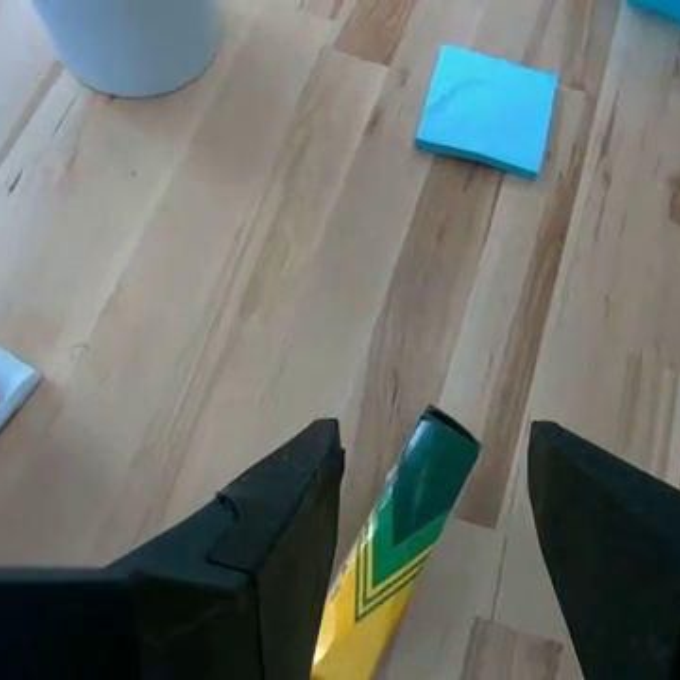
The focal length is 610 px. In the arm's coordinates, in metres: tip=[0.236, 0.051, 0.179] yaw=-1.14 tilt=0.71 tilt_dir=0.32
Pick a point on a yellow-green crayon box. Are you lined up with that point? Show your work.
Yellow-green crayon box: pixel (395, 539)
Spot straight below the gripper: (385, 516)
Error right in the picture ~ 0.004 m
Error up in the picture ~ -0.007 m
Picture right, in the arm's axes = (cos(yaw), sin(yaw)) = (cos(-1.14), sin(-1.14)) = (0.418, -0.909)
Picture up, in the arm's axes = (-sin(yaw), cos(yaw)) = (0.909, 0.418)
Move = error right * picture right + error up * picture up = 0.004 * (0.418, -0.909) + (-0.007) * (0.909, 0.418) = (-0.005, -0.007) m
New position = tip + move = (0.236, 0.051) + (-0.005, -0.007) = (0.231, 0.044) m
Length of the move = sqrt((-0.005)**2 + (-0.007)**2) = 0.009 m
Lined up (within 0.02 m)? 0.009 < 0.02, so yes
